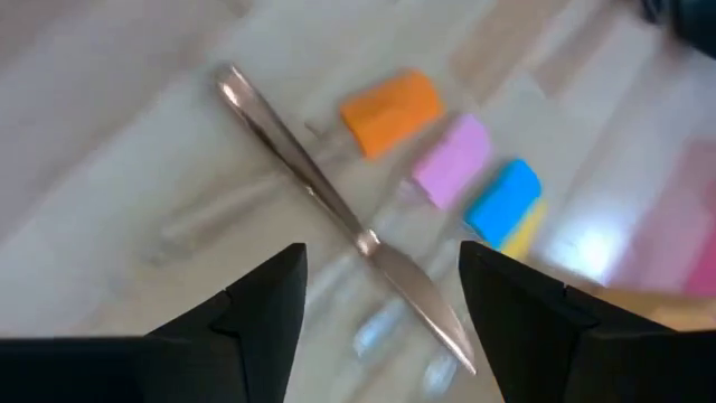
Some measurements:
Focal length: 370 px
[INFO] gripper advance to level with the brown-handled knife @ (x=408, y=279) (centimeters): 9
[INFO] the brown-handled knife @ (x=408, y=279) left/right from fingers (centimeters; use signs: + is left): -2
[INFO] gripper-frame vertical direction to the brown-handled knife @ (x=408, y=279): down
